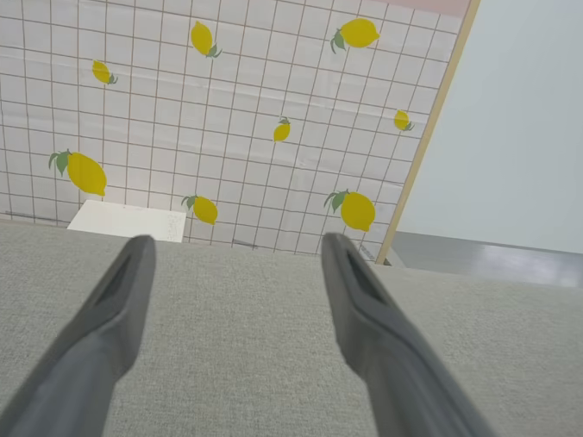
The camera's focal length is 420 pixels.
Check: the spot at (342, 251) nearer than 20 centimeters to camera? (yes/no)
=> yes
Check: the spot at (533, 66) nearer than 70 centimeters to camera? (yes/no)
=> no
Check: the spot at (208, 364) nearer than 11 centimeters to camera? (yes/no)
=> no
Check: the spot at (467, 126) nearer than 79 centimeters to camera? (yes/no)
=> no
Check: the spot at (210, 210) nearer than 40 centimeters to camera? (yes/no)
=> no
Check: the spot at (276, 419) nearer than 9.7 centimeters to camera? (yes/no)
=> no
